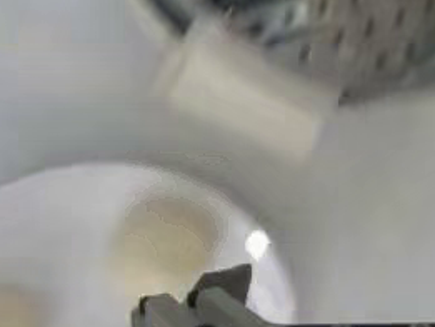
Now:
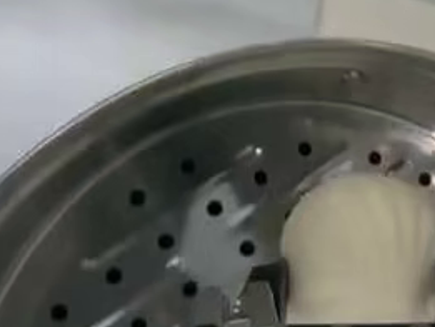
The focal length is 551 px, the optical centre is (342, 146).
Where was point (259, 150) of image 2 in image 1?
out of view
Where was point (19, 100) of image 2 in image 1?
out of view
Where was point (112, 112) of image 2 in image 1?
out of view
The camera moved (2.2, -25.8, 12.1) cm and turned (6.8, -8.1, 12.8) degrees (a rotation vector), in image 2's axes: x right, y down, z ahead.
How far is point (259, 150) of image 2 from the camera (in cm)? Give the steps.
Match in image 1: out of view, so can't triangulate
Estimated depth ≈ 26.6 cm
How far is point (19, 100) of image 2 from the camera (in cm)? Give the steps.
Match in image 1: out of view, so can't triangulate
Estimated depth ≈ 37.6 cm
